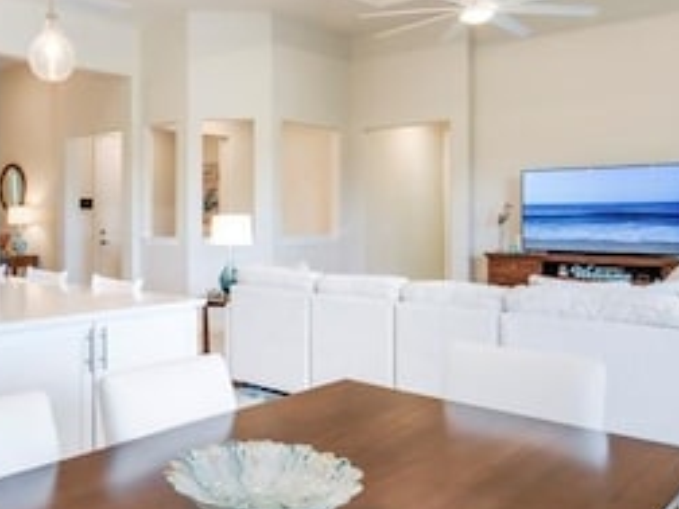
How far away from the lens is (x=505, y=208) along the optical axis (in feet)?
26.3

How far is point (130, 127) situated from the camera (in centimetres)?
748

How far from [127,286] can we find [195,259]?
3783mm

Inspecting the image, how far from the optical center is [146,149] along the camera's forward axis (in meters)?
7.59

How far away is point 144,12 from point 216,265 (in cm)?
274

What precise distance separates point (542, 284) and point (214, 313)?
13.2 ft

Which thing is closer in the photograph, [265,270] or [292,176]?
[265,270]

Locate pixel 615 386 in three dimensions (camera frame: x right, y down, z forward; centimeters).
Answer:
(126, 62, 391)

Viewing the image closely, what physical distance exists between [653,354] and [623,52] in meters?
4.37

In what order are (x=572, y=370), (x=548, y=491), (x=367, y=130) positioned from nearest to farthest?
(x=548, y=491), (x=572, y=370), (x=367, y=130)

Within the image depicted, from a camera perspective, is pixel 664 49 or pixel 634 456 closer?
pixel 634 456

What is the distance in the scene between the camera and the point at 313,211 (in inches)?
363

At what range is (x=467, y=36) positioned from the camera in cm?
800

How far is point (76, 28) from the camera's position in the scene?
22.3 feet

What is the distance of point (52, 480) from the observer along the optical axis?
1393 millimetres

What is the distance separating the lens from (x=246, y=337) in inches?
195

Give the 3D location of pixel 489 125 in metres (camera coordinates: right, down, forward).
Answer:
(1.46, -1.38, 8.10)

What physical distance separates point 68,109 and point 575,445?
7.73m

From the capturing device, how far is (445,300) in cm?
432

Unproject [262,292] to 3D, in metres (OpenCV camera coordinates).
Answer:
(-0.55, 0.25, 4.88)

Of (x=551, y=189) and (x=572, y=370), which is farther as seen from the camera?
(x=551, y=189)

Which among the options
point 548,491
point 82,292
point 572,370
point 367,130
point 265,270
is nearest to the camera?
point 548,491

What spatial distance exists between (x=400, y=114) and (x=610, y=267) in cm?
272
